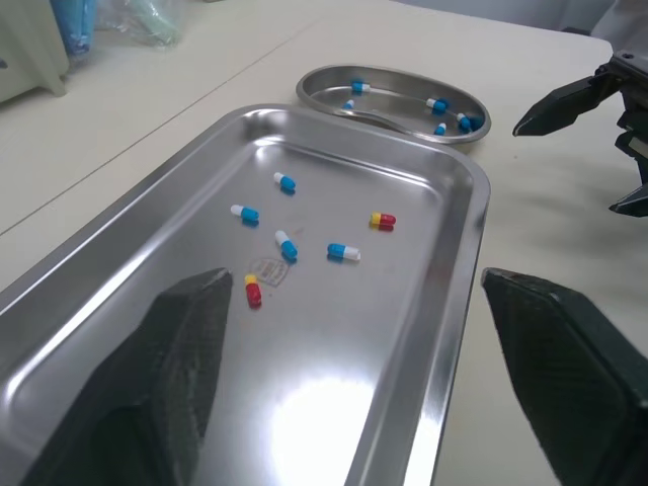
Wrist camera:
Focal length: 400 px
The surface at [313, 131] closer than 500 millimetres to the lens? Answer yes or no.
Answer:
yes
Estimate the camera's range to the surface at [296, 291]. (Unit: millimeters)
Answer:
Maybe 229 millimetres.
Which is farther from the spot the photo was taken from, the surface at [307, 456] or the surface at [295, 95]?
Answer:
My answer is the surface at [295, 95].
What is the distance between the camera and the surface at [212, 94], in millimeters?
Answer:
383 millimetres.
Camera-to-surface at [429, 129] range, in millimeters?
Answer:
Maybe 365 millimetres.
What's the z-distance of the surface at [421, 123] from the camera, in millimeters?
Answer:
About 371 millimetres.
How far does the surface at [296, 291] sit from the surface at [429, 129], in millimeters?
Answer:
About 220 millimetres.
